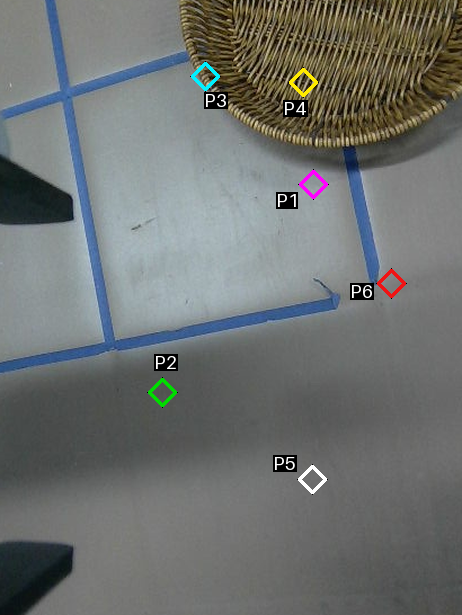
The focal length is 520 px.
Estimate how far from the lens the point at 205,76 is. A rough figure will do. 16 inches
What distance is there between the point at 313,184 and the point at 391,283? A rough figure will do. 4 inches
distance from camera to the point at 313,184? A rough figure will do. 17 inches
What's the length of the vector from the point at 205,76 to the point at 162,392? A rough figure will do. 10 inches
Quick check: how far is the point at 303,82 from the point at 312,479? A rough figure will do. 13 inches
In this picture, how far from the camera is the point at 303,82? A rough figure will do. 17 inches
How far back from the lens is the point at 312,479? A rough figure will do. 17 inches
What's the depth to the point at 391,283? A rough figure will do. 16 inches
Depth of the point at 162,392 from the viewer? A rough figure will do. 18 inches
